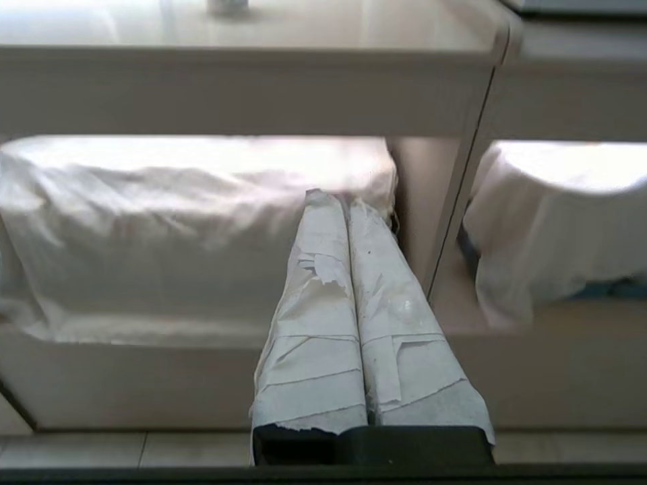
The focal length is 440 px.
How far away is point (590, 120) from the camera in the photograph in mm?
527

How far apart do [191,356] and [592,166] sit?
79.6 centimetres

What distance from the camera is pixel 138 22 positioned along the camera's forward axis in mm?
498

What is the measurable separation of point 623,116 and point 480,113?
6.57 inches

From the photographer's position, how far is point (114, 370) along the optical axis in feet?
2.755

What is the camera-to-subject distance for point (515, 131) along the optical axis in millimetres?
535

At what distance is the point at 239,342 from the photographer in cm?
78.3

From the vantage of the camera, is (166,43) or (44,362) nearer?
(166,43)

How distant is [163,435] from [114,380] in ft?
0.806

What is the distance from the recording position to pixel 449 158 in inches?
23.05

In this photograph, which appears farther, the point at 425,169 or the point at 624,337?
the point at 624,337

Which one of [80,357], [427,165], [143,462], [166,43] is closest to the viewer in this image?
[166,43]

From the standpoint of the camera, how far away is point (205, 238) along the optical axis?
0.750 metres

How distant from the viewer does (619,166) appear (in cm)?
77.2

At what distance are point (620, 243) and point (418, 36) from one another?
1.845 ft

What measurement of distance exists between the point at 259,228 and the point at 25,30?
41.1cm

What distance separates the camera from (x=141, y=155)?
799 mm

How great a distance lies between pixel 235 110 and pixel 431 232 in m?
0.338

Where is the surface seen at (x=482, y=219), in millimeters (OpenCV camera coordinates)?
(302, -43, 847)

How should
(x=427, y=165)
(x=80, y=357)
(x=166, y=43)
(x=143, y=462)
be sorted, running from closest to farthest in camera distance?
(x=166, y=43), (x=427, y=165), (x=80, y=357), (x=143, y=462)

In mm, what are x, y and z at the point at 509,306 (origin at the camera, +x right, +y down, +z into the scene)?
(344, 118, 824)

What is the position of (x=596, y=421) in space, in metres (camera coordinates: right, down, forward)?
(0.642, 0.422, 1.048)

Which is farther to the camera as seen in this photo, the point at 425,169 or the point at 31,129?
the point at 425,169
